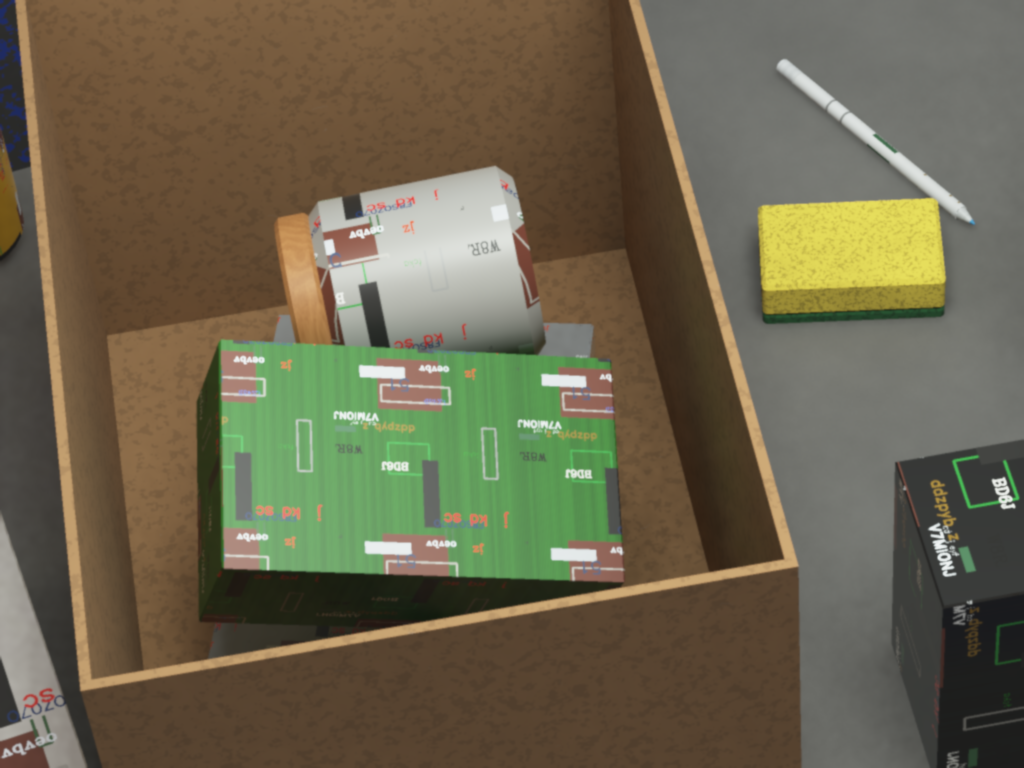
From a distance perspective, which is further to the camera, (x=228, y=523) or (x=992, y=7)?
(x=992, y=7)

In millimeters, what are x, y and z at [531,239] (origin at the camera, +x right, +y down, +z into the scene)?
(9, -69, 1606)

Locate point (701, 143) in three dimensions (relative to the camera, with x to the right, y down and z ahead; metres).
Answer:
(0.094, -0.119, 1.669)

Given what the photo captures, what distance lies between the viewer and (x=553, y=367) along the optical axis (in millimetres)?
1396

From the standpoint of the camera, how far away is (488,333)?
1.406 meters

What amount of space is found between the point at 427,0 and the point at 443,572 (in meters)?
0.280

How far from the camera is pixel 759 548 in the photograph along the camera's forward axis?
1284 mm

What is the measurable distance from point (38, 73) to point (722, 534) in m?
0.354

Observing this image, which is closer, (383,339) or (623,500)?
(383,339)

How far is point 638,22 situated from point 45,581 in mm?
371

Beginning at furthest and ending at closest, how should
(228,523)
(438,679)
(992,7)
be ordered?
(992,7) → (228,523) → (438,679)

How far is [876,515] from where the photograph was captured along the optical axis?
4.937ft

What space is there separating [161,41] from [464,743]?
385 millimetres

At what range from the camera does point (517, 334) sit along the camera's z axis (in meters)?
1.408

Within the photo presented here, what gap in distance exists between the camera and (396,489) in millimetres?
1358

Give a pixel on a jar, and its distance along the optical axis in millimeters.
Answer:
(415, 268), 1395 millimeters

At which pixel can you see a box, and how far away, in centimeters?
(401, 483), 136.0 centimeters

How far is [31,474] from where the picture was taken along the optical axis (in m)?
1.557

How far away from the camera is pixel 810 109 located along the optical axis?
1.679m
